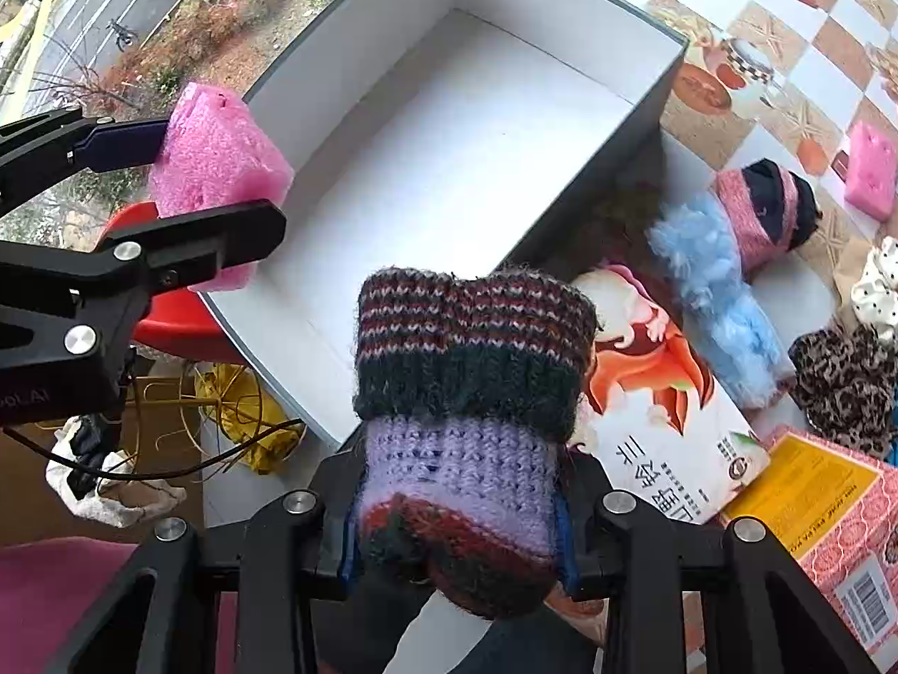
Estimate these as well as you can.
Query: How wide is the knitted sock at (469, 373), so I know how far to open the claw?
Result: Just about 3.9 centimetres.
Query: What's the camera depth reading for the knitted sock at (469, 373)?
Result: About 8.2 centimetres.
